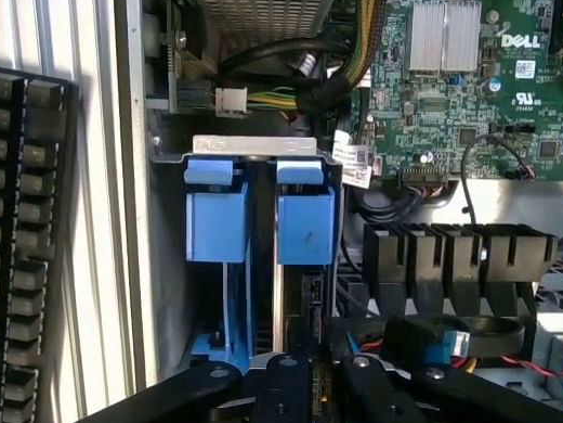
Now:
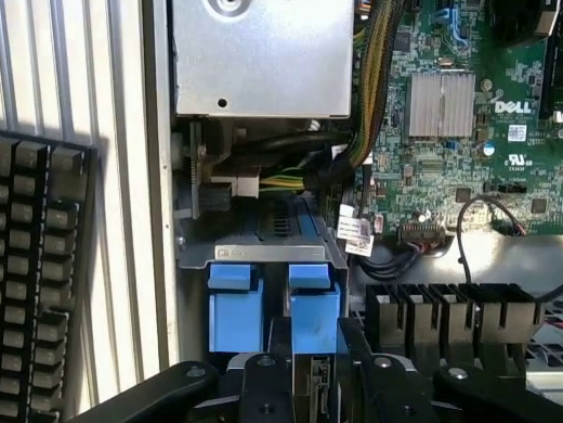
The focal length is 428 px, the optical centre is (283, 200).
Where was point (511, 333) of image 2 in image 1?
[520, 271]
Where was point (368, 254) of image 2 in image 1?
[366, 187]
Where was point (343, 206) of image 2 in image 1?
[339, 132]
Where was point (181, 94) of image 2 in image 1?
out of view
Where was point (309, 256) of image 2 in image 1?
[298, 149]
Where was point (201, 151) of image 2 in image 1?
[180, 38]
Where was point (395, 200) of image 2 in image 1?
[395, 141]
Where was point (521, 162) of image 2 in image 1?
[529, 101]
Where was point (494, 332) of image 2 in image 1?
[502, 269]
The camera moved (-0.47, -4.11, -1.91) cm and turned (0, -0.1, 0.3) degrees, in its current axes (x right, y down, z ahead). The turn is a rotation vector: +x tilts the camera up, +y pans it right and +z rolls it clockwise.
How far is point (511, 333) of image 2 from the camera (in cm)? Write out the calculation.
Match in image 1: (520, 271)
Lens distortion: small
Without the rotation = (520, 271) rotated by (0, 0.1, -0.3) degrees = (521, 270)
Parallax in y = 270 − 333 = -63 px
Pixels from centre = 270 − 200 = 70 px
Depth = (focal length × move down − pixels from centre × move ahead) ÷ parallax = (428 × (-4.11) − 70 × (-1.91)) ÷ (-63) = (-1759.08 − (-133.7)) ÷ (-63) = -1625.38 ÷ (-63) = 25.8 cm
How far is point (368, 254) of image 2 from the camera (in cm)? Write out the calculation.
Match in image 1: (366, 187)
Lens distortion: small
Without the rotation = (366, 187) rotated by (0, 0.1, -0.3) degrees = (367, 187)
Parallax in y = 187 − 254 = -67 px
Pixels from centre = 187 − 200 = -13 px
Depth = (focal length × move down − pixels from centre × move ahead) ÷ parallax = (428 × (-4.11) − (-13) × (-1.91)) ÷ (-67) = (-1759.08 − 24.83) ÷ (-67) = -1783.91 ÷ (-67) = 26.6 cm
